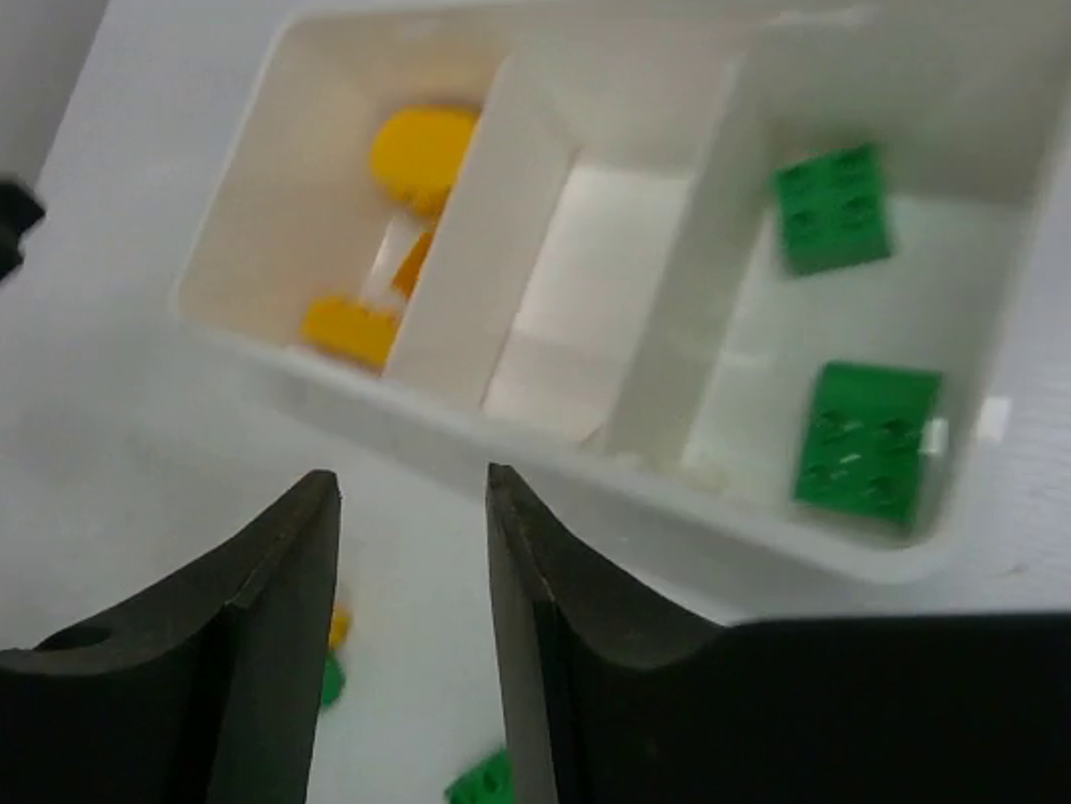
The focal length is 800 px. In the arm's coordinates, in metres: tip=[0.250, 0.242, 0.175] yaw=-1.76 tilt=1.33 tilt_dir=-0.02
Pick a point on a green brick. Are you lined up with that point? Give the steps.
Green brick: at (829, 195)
Spot straight below the gripper: (690, 581)
Offset right in the picture ≈ 0.070 m
Offset up in the picture ≈ 0.110 m
Picture right, in the arm's axes = (cos(yaw), sin(yaw)) = (cos(-1.76), sin(-1.76)) = (-0.188, -0.982)
Picture up, in the arm's axes = (-sin(yaw), cos(yaw)) = (0.982, -0.188)
Move = offset right * picture right + offset up * picture up = 0.070 * (-0.188, -0.982) + 0.110 * (0.982, -0.188) = (0.095, -0.089) m
New position = tip + move = (0.250, 0.242) + (0.095, -0.089) = (0.345, 0.153) m
Length of the move = sqrt(0.095^2 + (-0.089)^2) = 0.130 m
Lined up (within 0.02 m)? 0.130 >= 0.02, so no
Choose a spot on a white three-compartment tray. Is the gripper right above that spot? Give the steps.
White three-compartment tray: at (606, 307)
Spot straight below the gripper: (690, 581)
Offset right in the picture ≈ -0.015 m
Offset up in the picture ≈ 0.103 m
Picture right, in the arm's axes = (cos(yaw), sin(yaw)) = (cos(-1.76), sin(-1.76)) = (-0.188, -0.982)
Picture up, in the arm's axes = (-sin(yaw), cos(yaw)) = (0.982, -0.188)
Move = offset right * picture right + offset up * picture up = -0.015 * (-0.188, -0.982) + 0.103 * (0.982, -0.188) = (0.104, -0.005) m
New position = tip + move = (0.250, 0.242) + (0.104, -0.005) = (0.354, 0.237) m
Length of the move = sqrt(0.104^2 + (-0.005)^2) = 0.104 m
Lined up (within 0.02 m)? 0.104 >= 0.02, so no
